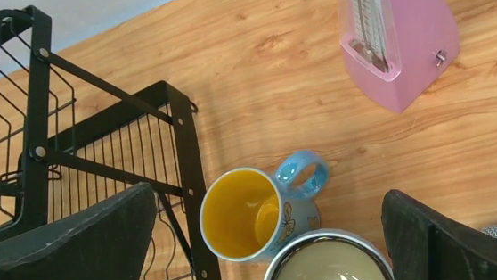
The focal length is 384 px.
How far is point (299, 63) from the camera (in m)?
0.505
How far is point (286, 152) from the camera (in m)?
0.475
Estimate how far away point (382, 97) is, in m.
0.421
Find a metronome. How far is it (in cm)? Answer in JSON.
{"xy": [394, 19], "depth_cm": 32.4}
